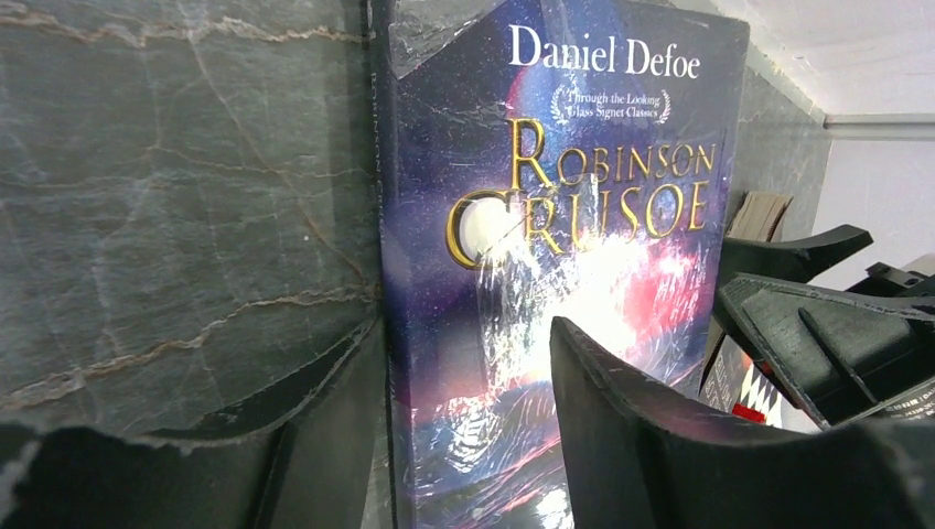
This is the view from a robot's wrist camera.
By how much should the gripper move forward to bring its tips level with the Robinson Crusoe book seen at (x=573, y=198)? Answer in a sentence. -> In the pointing direction, the distance still to close between the jaws and the Robinson Crusoe book seen at (x=573, y=198) is 1.5 inches.
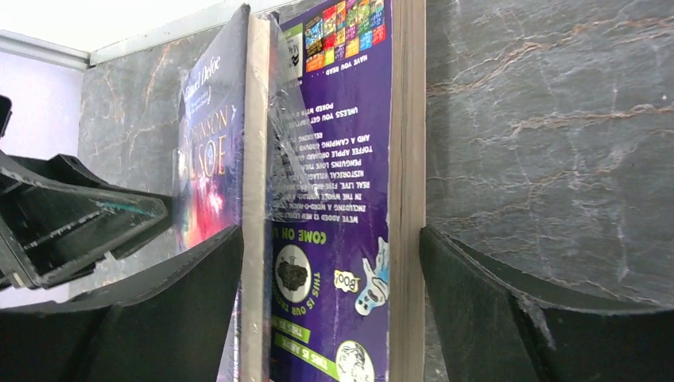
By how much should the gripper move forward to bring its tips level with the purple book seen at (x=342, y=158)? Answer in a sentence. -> In the pointing direction, the distance still to close between the jaws and the purple book seen at (x=342, y=158) is 1.0 inches.
